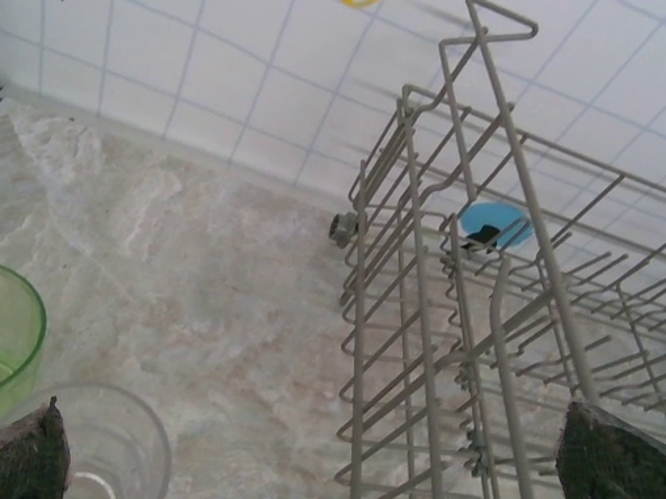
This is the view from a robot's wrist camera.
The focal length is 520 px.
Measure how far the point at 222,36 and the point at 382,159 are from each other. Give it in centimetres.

~18.9 centimetres

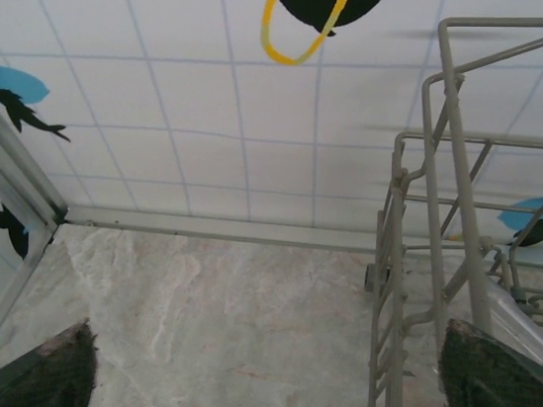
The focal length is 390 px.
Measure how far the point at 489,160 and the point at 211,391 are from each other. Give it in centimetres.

~31.5 centimetres

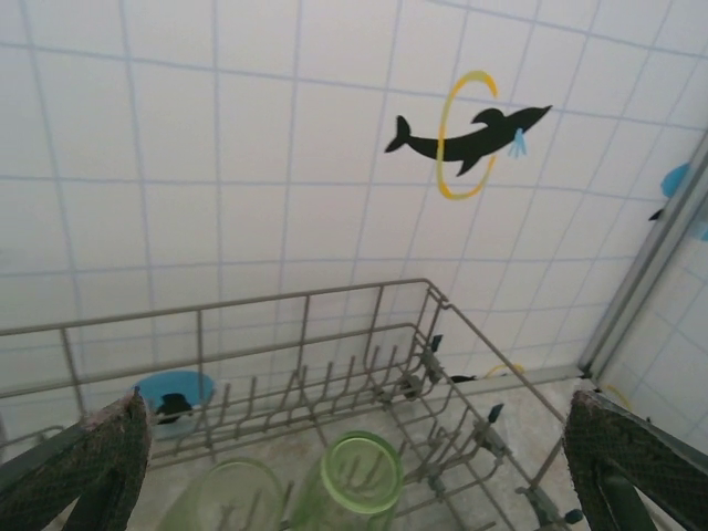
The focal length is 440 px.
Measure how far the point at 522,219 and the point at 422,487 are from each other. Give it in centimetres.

~32.1 centimetres

